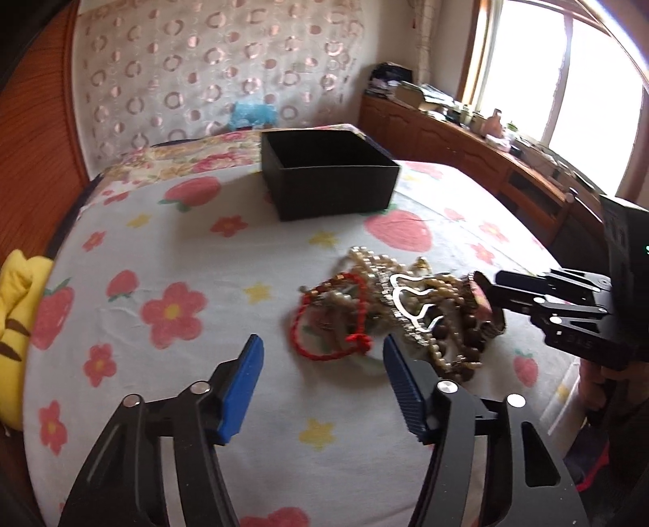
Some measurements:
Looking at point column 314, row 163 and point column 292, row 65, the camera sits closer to point column 314, row 163.
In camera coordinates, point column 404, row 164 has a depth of 399 millimetres.
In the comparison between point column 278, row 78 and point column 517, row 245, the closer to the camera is point column 517, row 245.
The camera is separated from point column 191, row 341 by 146 millimetres.
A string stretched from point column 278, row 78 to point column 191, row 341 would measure 2144 millimetres.
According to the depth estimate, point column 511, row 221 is 329 millimetres from the camera.
